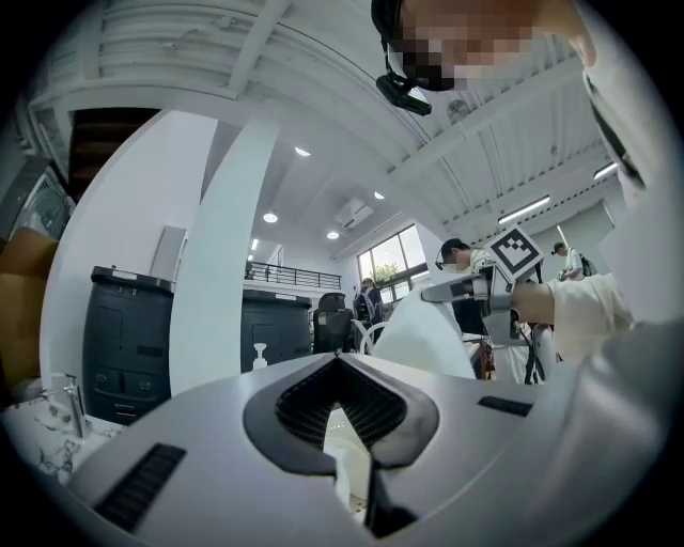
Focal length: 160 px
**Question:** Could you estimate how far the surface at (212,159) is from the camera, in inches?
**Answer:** 102 in

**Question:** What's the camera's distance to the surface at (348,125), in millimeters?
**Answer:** 1294 mm

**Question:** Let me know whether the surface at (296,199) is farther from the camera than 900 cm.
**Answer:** no

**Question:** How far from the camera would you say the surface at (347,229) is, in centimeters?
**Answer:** 729 cm

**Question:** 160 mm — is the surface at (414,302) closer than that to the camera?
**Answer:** no

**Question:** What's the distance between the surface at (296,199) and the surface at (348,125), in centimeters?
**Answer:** 507 cm

